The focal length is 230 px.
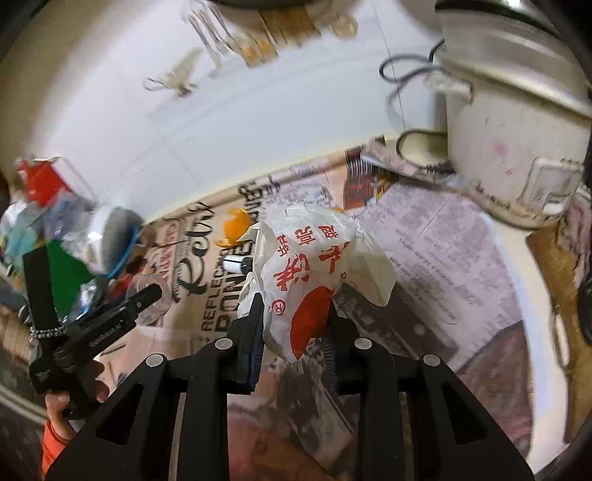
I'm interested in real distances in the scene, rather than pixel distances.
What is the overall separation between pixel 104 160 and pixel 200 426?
24.06 inches

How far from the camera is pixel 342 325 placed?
89 millimetres

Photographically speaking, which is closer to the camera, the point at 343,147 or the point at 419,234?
the point at 419,234

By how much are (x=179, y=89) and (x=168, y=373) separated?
0.42 meters

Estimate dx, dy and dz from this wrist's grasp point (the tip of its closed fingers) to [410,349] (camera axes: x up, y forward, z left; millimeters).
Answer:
(-72, 65, -124)

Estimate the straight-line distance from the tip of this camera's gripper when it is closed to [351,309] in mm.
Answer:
145

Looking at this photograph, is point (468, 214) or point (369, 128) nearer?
point (468, 214)

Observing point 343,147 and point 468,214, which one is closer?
point 468,214

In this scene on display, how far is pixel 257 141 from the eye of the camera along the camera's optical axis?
38.8cm

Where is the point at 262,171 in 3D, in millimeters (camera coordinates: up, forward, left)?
(146, 439, 53)

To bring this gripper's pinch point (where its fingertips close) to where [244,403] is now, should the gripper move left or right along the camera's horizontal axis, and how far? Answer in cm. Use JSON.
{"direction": "left", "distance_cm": 5.5}

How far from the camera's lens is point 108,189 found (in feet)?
1.52

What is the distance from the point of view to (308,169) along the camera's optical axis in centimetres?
41.0

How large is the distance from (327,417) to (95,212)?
0.62 metres

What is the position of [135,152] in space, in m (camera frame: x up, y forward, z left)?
(0.205, 0.391, 0.340)

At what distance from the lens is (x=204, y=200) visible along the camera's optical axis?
0.48m

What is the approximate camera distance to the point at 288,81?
29.9cm

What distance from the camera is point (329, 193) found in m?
0.39

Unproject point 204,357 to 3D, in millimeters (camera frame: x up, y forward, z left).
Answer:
(-39, 68, 29)

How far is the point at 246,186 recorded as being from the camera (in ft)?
1.45

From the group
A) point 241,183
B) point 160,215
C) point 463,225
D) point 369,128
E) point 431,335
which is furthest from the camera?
point 160,215

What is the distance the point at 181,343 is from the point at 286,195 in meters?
0.32

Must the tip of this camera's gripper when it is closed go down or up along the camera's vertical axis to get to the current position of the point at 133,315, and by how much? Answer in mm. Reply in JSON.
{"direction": "down", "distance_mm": 25}

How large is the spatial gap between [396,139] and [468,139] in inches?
6.61

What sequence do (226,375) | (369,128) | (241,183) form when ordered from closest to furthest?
(226,375) < (369,128) < (241,183)

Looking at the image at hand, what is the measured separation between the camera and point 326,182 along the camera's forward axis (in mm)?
406

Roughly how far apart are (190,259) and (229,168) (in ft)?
0.66
